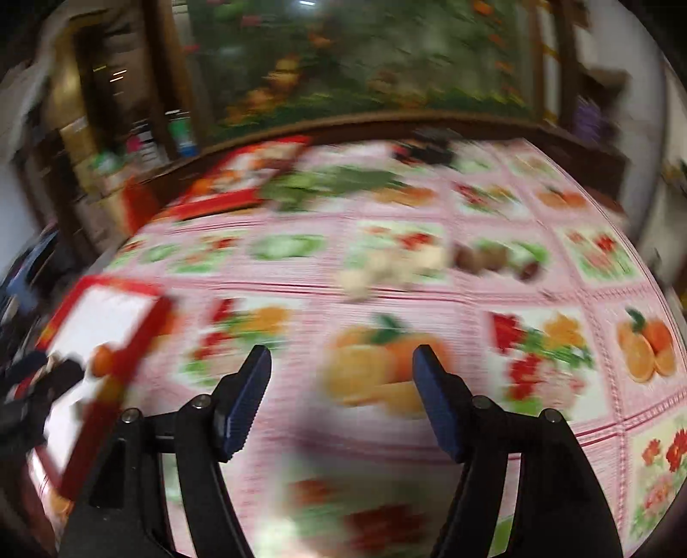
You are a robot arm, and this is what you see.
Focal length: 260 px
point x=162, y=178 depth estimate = 117.6 centimetres
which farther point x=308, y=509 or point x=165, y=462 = Point x=165, y=462
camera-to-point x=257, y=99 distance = 103.5 centimetres
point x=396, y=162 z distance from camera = 43.6 centimetres
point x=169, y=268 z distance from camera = 30.8 centimetres
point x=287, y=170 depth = 46.3 centimetres
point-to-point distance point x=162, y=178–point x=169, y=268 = 130.4 centimetres
